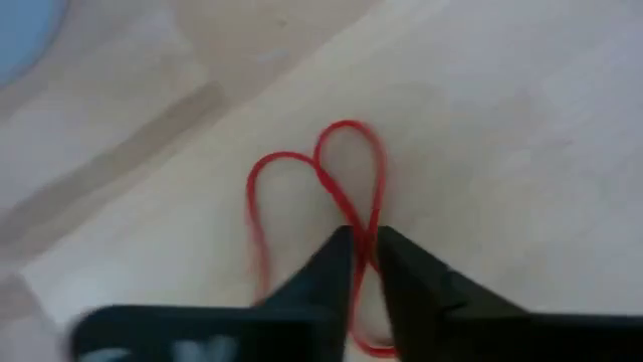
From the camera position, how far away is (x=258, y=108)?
0.105 m

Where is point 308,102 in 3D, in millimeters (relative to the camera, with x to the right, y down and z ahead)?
(-5, -26, 104)

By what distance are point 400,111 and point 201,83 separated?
0.213ft

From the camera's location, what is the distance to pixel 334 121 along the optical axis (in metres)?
0.104

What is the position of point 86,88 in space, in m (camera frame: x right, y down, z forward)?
(-0.081, -0.032, 0.109)

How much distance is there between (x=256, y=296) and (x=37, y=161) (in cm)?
9.0

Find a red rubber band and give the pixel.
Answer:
(354,213)

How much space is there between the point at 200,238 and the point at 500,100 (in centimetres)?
10.6

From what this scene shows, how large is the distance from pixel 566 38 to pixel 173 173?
13.0cm

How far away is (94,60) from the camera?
4.26 inches

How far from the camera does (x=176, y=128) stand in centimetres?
10.8

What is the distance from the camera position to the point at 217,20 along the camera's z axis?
0.104 m

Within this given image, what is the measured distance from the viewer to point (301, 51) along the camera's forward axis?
103mm

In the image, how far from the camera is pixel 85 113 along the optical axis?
0.361ft

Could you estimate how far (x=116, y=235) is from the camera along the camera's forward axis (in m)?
0.112
